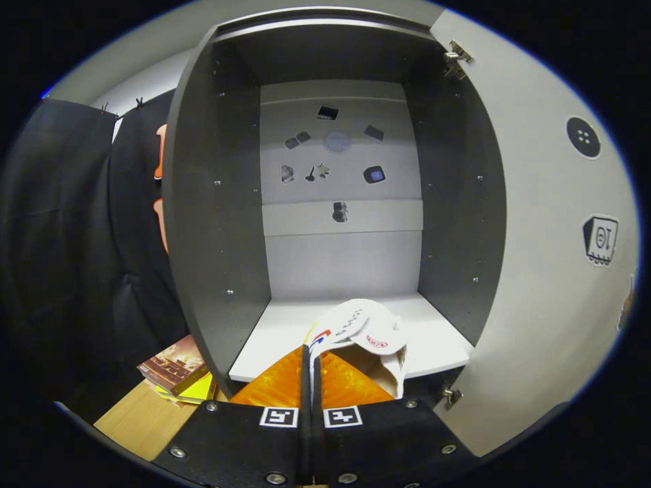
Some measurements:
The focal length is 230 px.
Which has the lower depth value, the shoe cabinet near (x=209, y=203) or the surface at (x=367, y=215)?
The shoe cabinet near (x=209, y=203) sits closer.
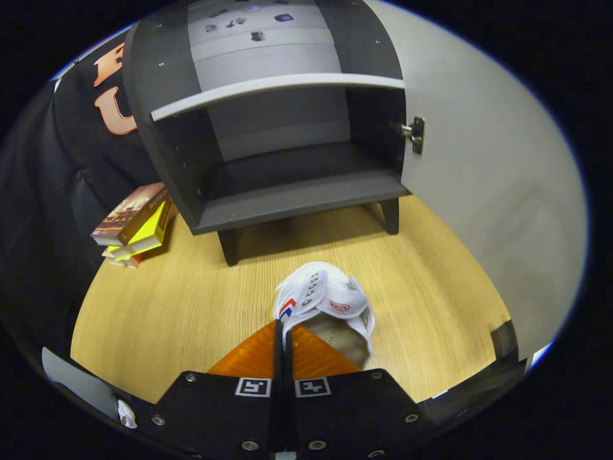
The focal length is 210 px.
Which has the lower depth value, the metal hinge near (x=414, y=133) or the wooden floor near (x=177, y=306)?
The metal hinge sits closer.
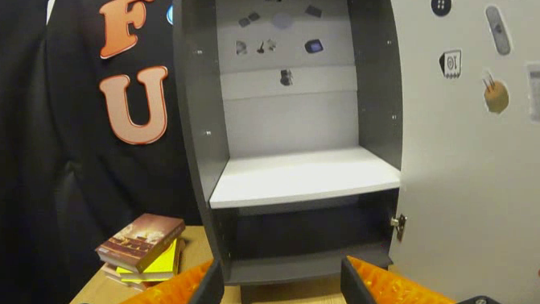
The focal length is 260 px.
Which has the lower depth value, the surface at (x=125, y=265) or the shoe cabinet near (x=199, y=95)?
The shoe cabinet near (x=199, y=95) sits closer.
